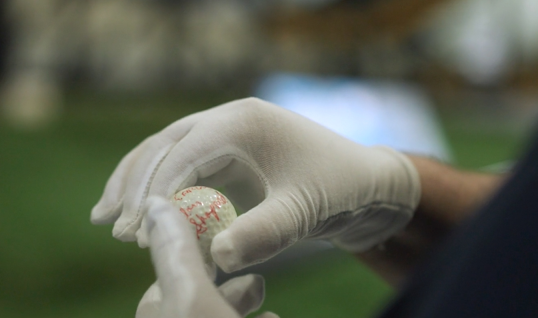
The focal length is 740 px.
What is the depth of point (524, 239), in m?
0.33
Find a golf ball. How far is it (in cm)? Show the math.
Pixel: (205, 214)
Edge pixels: (193, 187), (212, 261)
Apparent size = √((212 − 193)² + (261 − 187)²) = 76 px
Real size ≈ 4.2 cm
Distance = focal length × real size / apparent size = 740 × 4.2 / 76 = 40.9 cm
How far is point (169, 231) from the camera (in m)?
0.37
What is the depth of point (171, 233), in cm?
36.9
